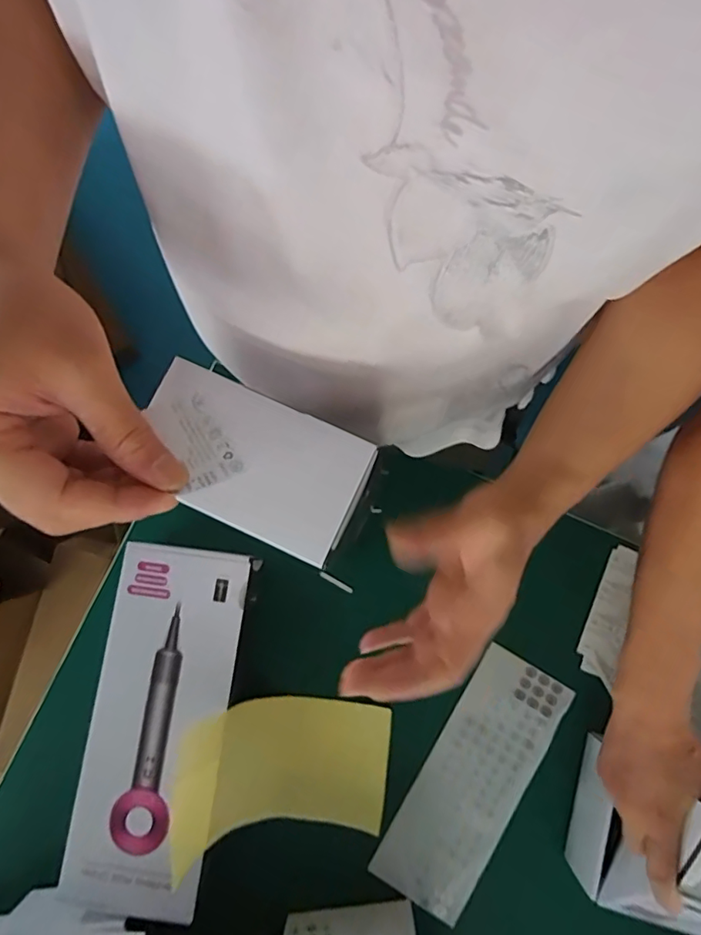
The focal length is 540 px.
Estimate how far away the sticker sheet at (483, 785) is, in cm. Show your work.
Opposite edges: (535, 666), (409, 899)
Physical size ≈ 30.0 cm
Size in pixels = √((535 - 409)² + (899 - 666)²) = 265 px
Depth = focal length × physical size / size in pixels = 540 × 30.0 / 265 = 61.1 cm
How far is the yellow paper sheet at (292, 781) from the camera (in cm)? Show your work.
Opposite edges: (169, 805), (389, 748)
Physical size ≈ 23.3 cm
Size in pixels = √((389 - 169)² + (805 - 748)²) = 227 px
Depth = focal length × physical size / size in pixels = 540 × 23.3 / 227 = 55.4 cm
